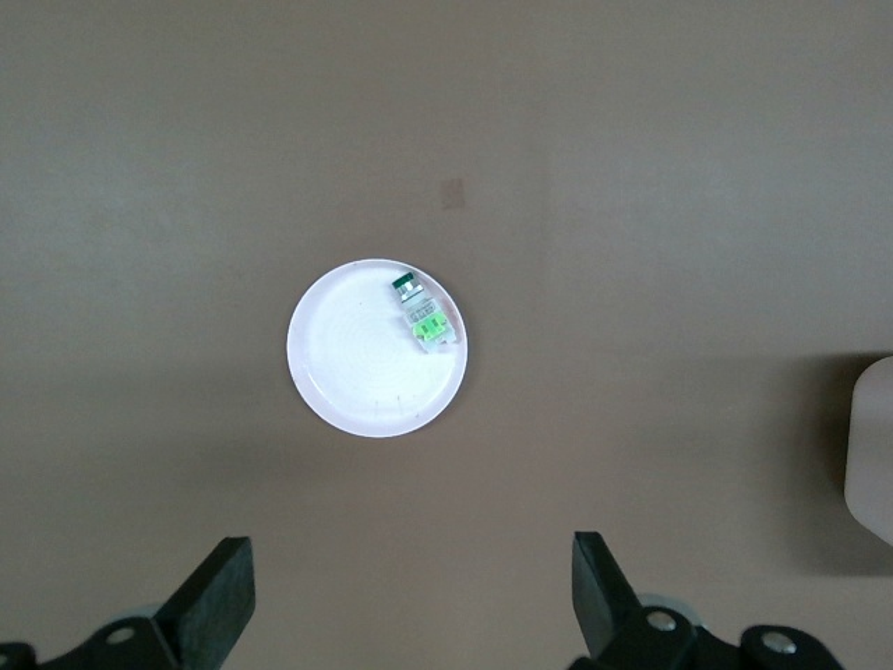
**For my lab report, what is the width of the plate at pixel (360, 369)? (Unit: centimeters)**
18.4

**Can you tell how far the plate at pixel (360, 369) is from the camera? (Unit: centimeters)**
57.3

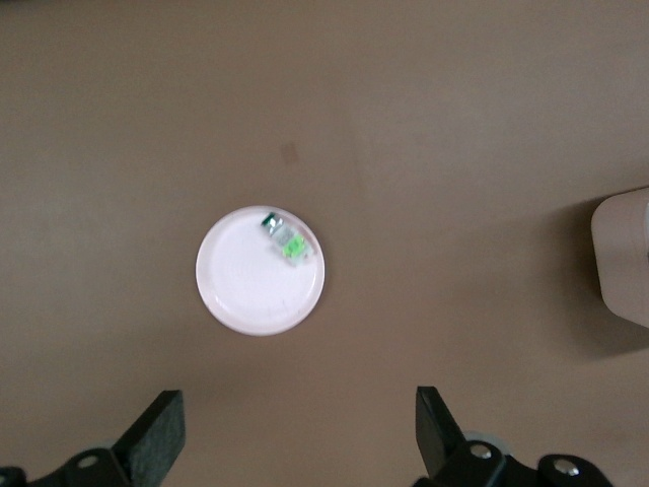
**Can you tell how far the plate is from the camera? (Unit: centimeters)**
58.7

